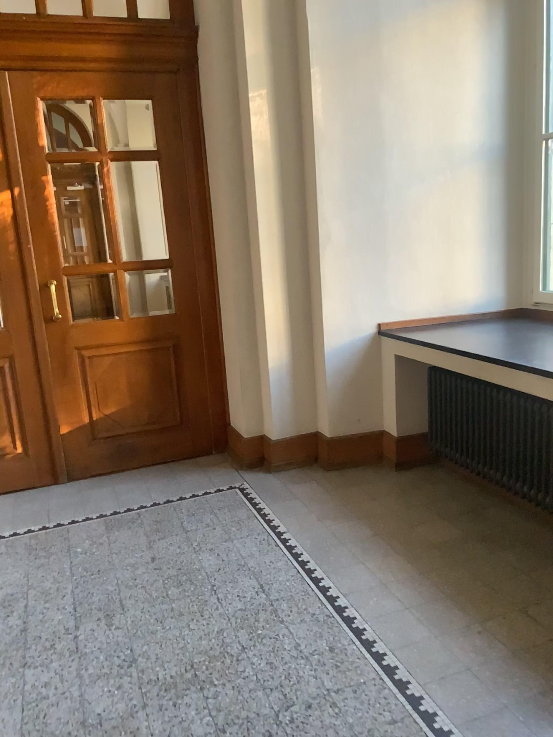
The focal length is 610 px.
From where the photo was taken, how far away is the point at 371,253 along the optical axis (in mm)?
3900

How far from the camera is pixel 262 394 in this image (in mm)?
4098

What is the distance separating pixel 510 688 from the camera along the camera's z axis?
207 cm

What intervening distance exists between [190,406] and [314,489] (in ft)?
3.87

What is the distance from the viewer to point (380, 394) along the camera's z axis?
4.08 meters

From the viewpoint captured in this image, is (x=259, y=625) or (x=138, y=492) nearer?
(x=259, y=625)

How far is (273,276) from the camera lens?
3955 millimetres

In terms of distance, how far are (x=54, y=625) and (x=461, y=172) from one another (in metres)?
3.41

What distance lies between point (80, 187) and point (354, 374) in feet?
6.98

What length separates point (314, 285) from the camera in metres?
3.88

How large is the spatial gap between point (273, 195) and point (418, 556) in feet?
7.48

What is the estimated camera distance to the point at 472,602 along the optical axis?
255 cm

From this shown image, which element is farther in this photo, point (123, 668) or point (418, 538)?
point (418, 538)

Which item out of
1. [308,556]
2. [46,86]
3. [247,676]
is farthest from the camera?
[46,86]

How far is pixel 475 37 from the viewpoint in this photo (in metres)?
3.77

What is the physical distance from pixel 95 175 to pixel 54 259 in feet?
1.94

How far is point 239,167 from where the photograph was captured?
385 cm

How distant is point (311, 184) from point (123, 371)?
69.8 inches

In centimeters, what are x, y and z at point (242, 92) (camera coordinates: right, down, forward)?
(-20, -162, 371)

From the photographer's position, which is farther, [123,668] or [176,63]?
[176,63]

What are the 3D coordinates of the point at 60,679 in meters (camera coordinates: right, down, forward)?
(-0.79, 1.17, 2.25)

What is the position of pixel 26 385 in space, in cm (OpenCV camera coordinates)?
(-163, 17, 401)

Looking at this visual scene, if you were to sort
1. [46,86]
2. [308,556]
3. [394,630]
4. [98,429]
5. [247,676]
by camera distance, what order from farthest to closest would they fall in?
[98,429] → [46,86] → [308,556] → [394,630] → [247,676]
